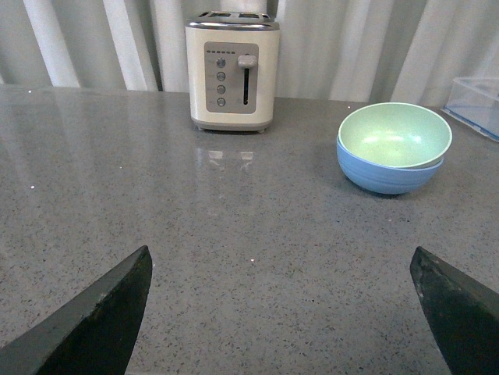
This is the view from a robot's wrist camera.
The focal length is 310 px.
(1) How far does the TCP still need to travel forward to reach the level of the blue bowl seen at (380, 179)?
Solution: 0.250 metres or so.
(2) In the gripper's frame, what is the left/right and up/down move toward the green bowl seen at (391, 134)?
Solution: The gripper should go 0.199 metres to the right and 0.085 metres down.
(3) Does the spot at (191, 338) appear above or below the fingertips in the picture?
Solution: The spot at (191, 338) appears below the fingertips in the picture.
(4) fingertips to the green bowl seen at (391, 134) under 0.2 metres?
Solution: no
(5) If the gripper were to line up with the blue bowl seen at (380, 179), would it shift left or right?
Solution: Pretty sure it's right.
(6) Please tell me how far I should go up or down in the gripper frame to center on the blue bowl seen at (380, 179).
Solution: For the arm to point straight at the blue bowl seen at (380, 179), its up/down shift in the tool frame is 0.102 metres down.
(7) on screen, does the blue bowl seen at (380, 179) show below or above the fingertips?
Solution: The blue bowl seen at (380, 179) appears above the fingertips in the photo.
